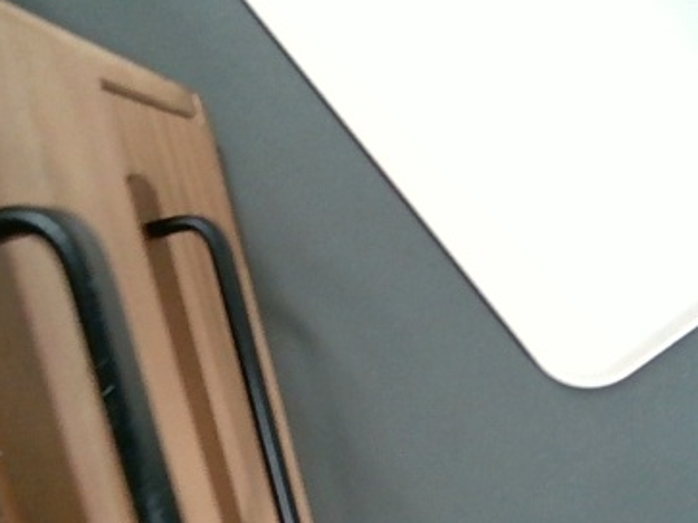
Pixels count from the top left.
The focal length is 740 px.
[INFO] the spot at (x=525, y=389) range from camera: 43 cm
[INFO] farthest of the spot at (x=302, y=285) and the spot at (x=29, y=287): the spot at (x=302, y=285)
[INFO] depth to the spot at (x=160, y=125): 38 cm
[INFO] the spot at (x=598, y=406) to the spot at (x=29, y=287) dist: 33 cm
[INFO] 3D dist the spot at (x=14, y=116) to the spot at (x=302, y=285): 24 cm
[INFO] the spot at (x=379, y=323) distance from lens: 45 cm
